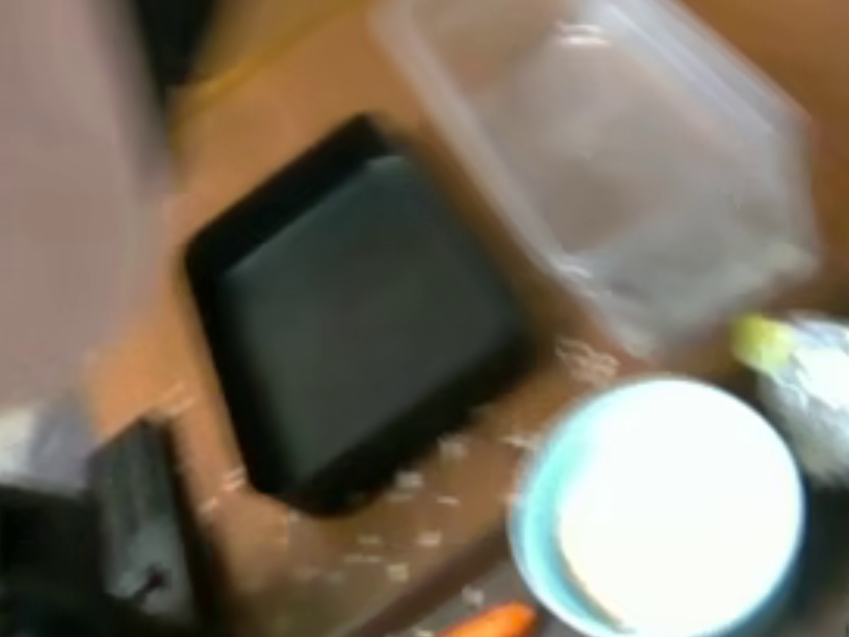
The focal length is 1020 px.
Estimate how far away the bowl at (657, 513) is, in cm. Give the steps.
Actual size ≈ 12.5 cm
Edges: (524, 478), (798, 552)
Apparent size = √((798 − 524)² + (552 − 478)²) = 284 px
Distance = focal length × actual size / apparent size = 1020 × 12.5 / 284 = 44.9 cm
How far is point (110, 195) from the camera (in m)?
0.123
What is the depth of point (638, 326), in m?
0.506
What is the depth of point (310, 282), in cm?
71.3
